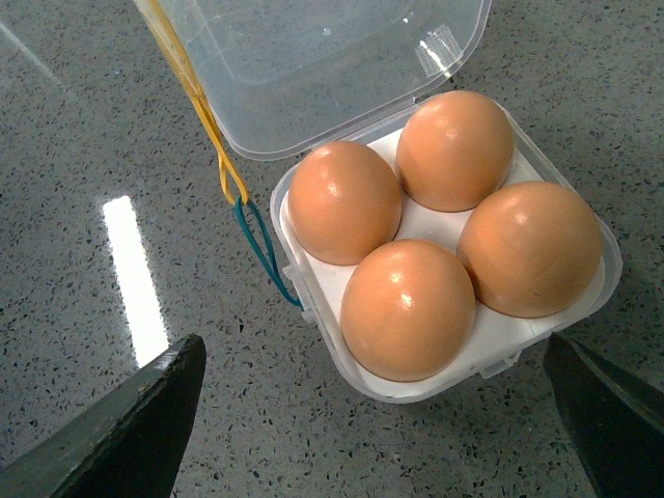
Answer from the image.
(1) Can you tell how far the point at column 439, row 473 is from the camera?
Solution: It's 15.0 cm away.
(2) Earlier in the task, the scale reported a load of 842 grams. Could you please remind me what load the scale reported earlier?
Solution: The scale reported a load of 842 grams.
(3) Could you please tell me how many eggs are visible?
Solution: Four eggs
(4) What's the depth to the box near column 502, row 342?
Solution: The depth is 13.4 cm.
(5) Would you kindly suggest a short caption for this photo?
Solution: Brown eggs in an open plastic container
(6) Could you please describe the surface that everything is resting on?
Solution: It is a dark grey, speckled surface with a slight shine.
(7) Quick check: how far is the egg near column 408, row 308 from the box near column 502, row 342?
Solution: Close to 4.0 cm.
